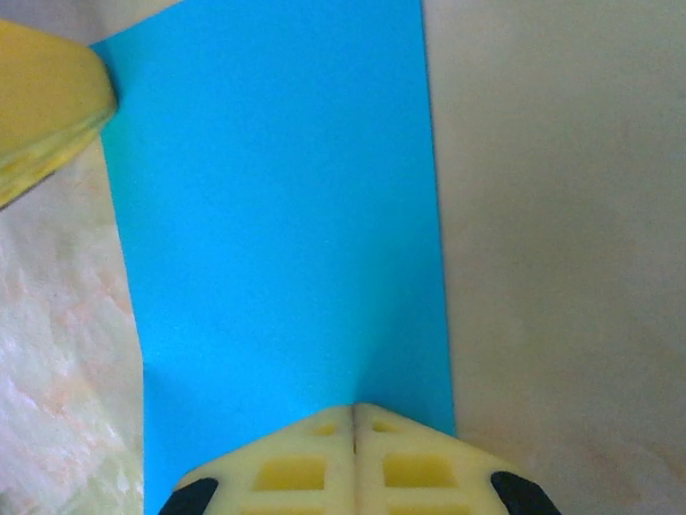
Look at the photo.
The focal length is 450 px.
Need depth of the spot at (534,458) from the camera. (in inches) 2.9 inches
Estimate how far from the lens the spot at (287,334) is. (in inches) 3.9 inches
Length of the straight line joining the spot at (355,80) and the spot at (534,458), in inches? 2.8 inches
